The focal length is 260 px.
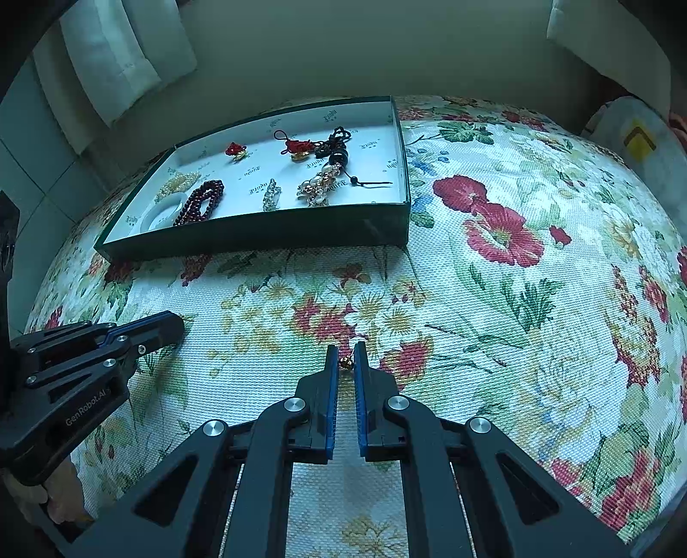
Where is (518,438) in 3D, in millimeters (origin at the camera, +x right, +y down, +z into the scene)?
(83, 73, 91)

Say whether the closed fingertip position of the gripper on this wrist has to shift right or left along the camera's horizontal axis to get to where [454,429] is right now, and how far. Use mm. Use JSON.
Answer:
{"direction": "right", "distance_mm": 33}

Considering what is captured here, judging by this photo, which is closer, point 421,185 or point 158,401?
point 158,401

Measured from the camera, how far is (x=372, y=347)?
5.17 inches

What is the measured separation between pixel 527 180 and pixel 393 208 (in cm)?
15.9

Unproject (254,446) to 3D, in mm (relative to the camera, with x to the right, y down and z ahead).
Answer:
(-25, 43, 59)

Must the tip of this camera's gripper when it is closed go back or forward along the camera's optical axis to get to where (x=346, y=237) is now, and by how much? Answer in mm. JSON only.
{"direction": "forward", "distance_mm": 32}

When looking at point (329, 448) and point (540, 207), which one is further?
point (540, 207)

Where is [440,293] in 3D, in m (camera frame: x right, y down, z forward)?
(0.053, 0.003, 0.142)

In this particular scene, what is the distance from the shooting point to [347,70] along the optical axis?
38.9 centimetres

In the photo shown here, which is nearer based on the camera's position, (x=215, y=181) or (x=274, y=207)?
(x=274, y=207)

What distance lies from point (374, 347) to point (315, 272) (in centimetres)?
6.1

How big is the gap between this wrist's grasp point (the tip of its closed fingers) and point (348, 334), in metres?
0.014

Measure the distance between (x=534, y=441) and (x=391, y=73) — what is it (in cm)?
58.4

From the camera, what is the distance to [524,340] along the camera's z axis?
0.117m

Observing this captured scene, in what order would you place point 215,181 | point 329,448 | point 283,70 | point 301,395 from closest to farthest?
point 329,448, point 301,395, point 215,181, point 283,70

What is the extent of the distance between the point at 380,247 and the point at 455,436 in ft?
0.403

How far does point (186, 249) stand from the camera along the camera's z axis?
0.609ft

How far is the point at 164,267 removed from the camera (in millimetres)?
194

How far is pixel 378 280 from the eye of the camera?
0.502 ft

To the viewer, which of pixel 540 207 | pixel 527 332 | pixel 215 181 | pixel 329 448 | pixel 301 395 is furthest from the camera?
pixel 215 181

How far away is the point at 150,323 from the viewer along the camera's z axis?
0.124 meters

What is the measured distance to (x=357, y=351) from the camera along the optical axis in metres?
0.114

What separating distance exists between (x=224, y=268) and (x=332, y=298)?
88 millimetres

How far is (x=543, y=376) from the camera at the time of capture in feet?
0.342

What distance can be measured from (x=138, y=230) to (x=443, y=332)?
1.104ft

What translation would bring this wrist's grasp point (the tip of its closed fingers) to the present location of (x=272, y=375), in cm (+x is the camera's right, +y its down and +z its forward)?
(-4.0, 1.0, 0.1)
